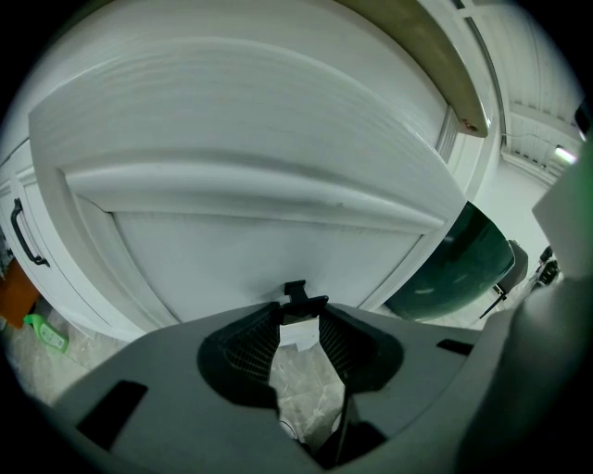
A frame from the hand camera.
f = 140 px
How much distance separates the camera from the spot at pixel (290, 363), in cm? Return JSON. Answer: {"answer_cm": 38.4}
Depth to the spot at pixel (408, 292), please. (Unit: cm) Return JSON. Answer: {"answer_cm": 58.4}
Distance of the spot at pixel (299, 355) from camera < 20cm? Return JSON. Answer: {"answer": false}
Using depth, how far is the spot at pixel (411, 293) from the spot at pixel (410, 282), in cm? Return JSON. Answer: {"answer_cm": 6.6}
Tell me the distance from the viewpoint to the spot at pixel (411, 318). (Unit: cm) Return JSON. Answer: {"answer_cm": 60.5}
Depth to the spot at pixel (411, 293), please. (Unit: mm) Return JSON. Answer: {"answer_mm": 568}
